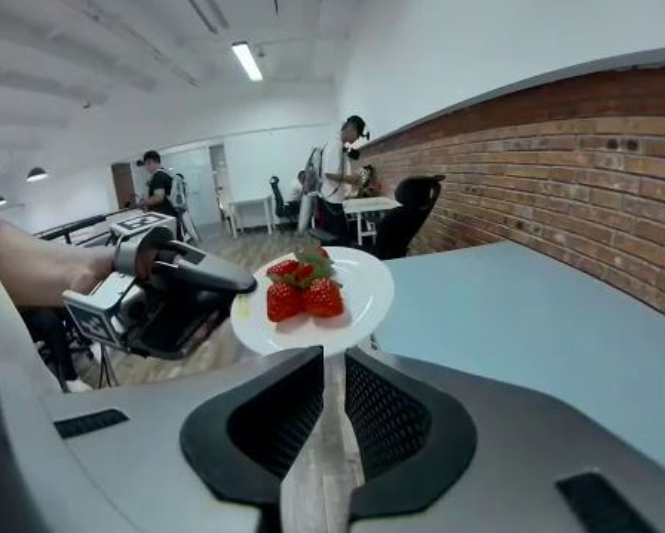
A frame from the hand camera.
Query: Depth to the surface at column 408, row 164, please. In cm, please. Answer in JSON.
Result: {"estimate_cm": 173}
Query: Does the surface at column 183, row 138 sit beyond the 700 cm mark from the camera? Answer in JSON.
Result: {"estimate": false}
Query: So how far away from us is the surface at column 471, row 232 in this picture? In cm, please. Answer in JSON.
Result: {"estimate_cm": 113}
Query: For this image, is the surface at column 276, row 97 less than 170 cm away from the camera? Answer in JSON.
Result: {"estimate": false}
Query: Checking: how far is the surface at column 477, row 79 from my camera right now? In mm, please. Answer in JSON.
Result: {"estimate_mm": 648}
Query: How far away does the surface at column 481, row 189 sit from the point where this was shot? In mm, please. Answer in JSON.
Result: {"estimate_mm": 974}
